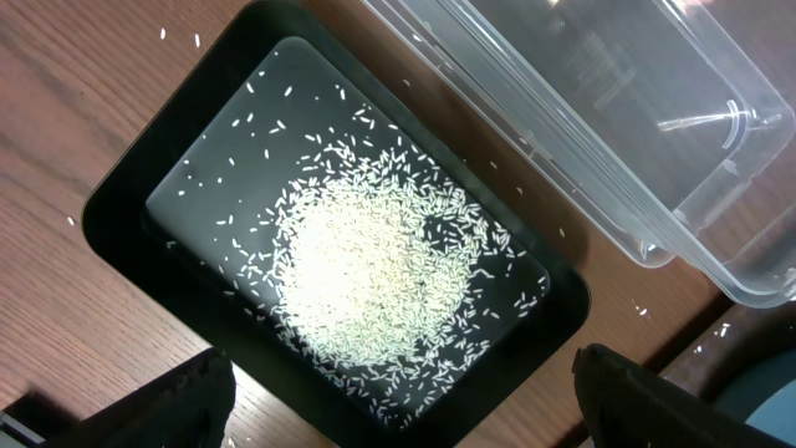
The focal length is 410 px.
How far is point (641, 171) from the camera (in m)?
0.27
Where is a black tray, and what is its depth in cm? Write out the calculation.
Pixel: (126, 237)
Edge pixels: (167, 104), (514, 388)
Size in the image = √((514 - 167)² + (388 - 104)²) = 448 px
Physical size ≈ 27.8 cm
Depth = focal length × physical size / size in the image = 410 × 27.8 / 448 = 25.4 cm
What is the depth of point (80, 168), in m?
0.27
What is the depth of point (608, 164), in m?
0.27
